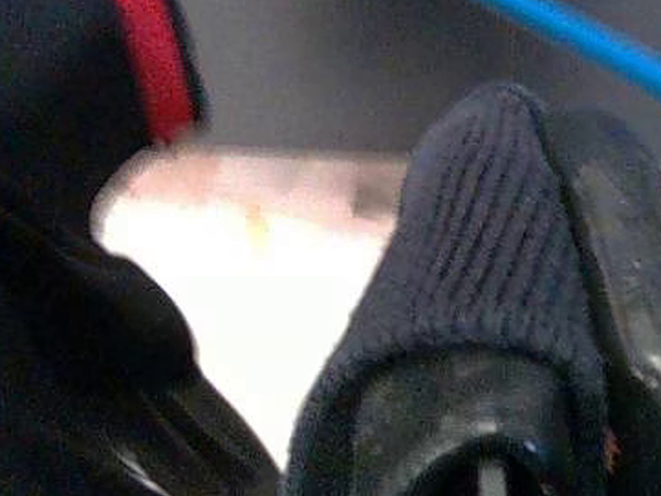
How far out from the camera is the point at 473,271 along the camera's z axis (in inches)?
2.36

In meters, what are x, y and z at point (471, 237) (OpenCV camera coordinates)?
(0.012, -0.001, 0.062)

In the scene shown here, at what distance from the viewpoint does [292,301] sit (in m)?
0.989

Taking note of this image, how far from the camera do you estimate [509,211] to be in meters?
0.063

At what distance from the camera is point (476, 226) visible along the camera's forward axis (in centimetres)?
6.2

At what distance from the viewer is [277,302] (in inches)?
38.98

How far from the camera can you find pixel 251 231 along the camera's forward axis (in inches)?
42.30

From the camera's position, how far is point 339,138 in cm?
80.7

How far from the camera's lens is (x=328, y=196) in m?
1.096

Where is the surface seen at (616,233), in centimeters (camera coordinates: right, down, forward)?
(2.5, -0.1, 6.2)

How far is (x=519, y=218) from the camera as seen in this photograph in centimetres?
6.3
